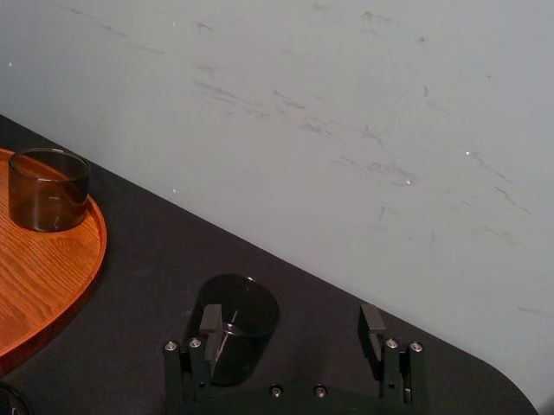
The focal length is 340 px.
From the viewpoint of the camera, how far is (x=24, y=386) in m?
0.216

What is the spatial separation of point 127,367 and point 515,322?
0.427 meters

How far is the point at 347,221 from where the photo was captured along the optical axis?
42.1 cm

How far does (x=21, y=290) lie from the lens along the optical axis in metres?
0.269

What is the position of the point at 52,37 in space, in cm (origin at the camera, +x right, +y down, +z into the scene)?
(-30.5, -23.6, 45.5)

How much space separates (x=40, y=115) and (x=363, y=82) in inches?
18.51

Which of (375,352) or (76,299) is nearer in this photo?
(375,352)

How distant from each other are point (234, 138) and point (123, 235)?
0.174 metres

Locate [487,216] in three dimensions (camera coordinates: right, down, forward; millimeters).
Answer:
(231, 4, 374)

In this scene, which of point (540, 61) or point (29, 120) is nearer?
point (540, 61)

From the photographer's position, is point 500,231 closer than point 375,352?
No

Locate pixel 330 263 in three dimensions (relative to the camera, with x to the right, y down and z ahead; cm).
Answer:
(6.7, 6.6, 44.8)

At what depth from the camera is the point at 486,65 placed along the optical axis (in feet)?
1.072

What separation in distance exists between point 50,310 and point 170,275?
0.110m

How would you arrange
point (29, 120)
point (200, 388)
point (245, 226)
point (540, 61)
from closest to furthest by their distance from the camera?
point (200, 388)
point (540, 61)
point (245, 226)
point (29, 120)

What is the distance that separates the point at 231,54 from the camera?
39.3 cm

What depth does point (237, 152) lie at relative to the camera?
432mm

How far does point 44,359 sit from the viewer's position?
0.235 metres

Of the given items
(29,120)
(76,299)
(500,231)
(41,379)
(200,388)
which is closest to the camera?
(200,388)

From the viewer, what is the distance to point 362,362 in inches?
13.45

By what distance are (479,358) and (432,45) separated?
14.89 inches

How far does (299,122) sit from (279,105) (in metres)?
0.031

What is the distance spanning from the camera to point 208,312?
0.171 meters
